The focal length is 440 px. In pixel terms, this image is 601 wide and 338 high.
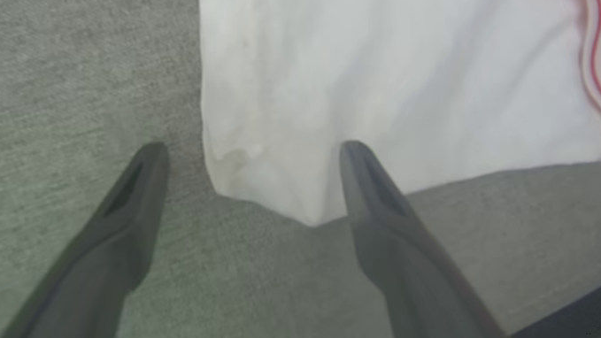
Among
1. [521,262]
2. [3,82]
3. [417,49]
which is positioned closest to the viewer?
[3,82]

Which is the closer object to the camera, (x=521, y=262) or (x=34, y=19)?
(x=34, y=19)

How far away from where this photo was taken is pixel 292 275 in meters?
0.13

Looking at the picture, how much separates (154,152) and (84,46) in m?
0.04

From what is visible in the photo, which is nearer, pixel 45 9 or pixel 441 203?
pixel 45 9

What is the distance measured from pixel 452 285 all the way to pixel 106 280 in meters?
0.06

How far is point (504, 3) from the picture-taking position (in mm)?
135

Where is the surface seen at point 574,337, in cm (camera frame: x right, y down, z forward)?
(23.1, 14.2, 38.9)

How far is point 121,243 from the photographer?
78 millimetres

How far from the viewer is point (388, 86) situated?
0.12 metres

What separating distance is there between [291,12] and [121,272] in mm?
78

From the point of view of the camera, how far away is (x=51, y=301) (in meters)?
0.07

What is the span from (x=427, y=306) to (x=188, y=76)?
7.9 centimetres

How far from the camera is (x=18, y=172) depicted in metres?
0.10

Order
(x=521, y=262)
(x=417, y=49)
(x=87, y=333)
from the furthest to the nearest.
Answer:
(x=521, y=262), (x=417, y=49), (x=87, y=333)

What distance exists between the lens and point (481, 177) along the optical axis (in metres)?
0.14

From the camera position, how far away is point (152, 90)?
0.11 m

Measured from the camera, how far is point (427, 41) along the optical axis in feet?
0.42

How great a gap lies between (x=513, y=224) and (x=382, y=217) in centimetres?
8.3

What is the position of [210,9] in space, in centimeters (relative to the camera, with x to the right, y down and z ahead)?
(-2.4, -4.3, 11.2)

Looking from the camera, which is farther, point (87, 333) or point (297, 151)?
point (297, 151)

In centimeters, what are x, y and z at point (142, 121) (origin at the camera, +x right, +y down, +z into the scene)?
(-4.1, -1.2, 11.0)
